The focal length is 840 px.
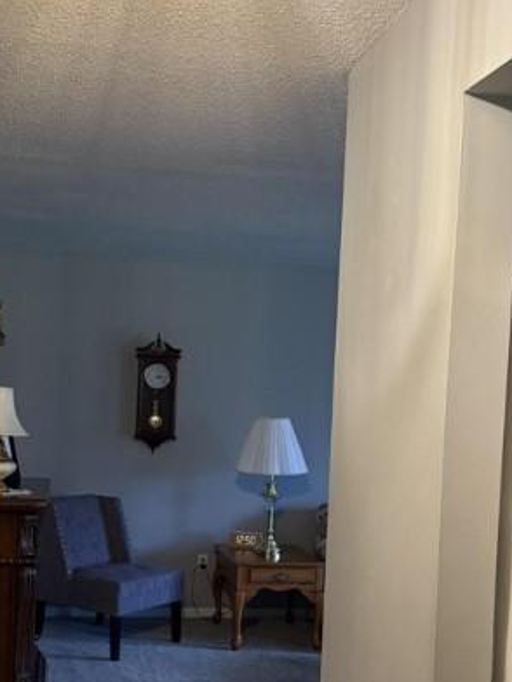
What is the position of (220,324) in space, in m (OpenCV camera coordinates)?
(-0.25, -0.10, 5.90)

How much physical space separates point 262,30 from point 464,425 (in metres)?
1.14

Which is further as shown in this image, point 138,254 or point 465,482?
point 138,254

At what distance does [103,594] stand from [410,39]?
344 centimetres

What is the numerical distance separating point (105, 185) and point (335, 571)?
2.24 metres

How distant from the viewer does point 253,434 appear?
5255mm

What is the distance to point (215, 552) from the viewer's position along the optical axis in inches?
223

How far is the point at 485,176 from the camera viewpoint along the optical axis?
1.82 metres

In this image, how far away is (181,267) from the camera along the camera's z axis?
19.2 ft

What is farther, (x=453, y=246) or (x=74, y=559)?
(x=74, y=559)

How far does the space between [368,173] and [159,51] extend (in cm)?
66

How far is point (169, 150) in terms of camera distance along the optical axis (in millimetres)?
3315

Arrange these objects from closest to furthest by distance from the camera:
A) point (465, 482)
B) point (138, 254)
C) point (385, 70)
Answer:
1. point (465, 482)
2. point (385, 70)
3. point (138, 254)

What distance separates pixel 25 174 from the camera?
3.69m

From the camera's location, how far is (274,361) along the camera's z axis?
599 cm

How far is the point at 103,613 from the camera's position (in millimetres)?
4517

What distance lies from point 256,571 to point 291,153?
8.59 feet

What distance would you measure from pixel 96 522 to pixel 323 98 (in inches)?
131

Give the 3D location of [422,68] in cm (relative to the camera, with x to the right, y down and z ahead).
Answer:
(36, -59, 202)

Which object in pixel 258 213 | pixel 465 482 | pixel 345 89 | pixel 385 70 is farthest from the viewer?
pixel 258 213

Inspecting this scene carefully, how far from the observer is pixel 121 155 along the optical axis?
134 inches

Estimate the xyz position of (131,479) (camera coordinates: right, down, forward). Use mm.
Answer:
(-850, 945, 5655)

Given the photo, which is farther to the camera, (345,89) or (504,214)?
(345,89)
